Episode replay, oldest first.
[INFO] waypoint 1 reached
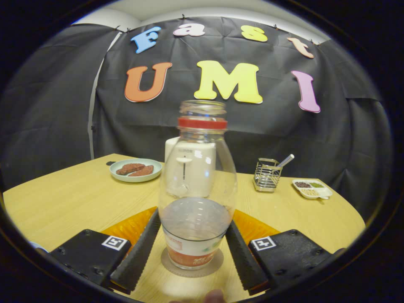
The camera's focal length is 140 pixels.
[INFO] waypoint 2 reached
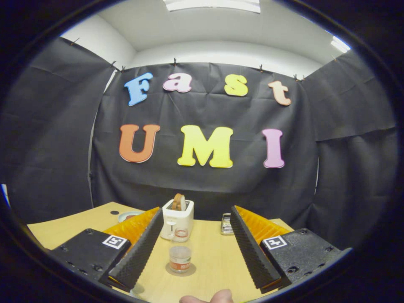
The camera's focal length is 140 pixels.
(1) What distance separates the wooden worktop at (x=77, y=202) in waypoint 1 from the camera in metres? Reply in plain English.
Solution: From where the picture was taken, the wooden worktop at (x=77, y=202) in waypoint 1 is about 0.217 m away.
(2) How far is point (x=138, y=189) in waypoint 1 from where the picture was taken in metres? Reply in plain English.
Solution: Relative to the camera, point (x=138, y=189) in waypoint 1 sits at a depth of 0.339 m.
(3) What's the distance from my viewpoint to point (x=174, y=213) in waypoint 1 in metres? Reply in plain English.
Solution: The z-distance from the camera to point (x=174, y=213) in waypoint 1 is 0.088 m.
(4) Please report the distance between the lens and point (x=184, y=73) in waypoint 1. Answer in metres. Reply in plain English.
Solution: Relative to the camera, point (x=184, y=73) in waypoint 1 sits at a depth of 0.646 m.
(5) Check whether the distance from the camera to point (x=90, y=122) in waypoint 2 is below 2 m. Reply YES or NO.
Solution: YES
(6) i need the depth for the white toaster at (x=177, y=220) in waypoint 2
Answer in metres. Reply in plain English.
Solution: The white toaster at (x=177, y=220) in waypoint 2 sits 0.447 m from the camera.
